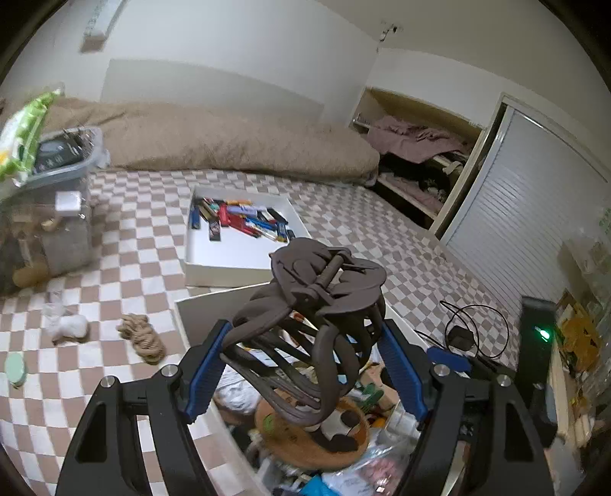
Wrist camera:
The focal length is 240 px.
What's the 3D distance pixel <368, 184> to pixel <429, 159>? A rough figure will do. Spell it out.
thirty-six centimetres
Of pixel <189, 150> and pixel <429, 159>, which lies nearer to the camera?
pixel <189, 150>
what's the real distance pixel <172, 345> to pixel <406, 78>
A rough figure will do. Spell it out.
one hundred fifty-one centimetres
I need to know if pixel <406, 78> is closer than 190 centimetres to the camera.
yes
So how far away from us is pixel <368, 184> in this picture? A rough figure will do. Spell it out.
one hundred eighteen centimetres
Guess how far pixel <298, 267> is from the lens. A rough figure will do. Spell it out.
nine centimetres
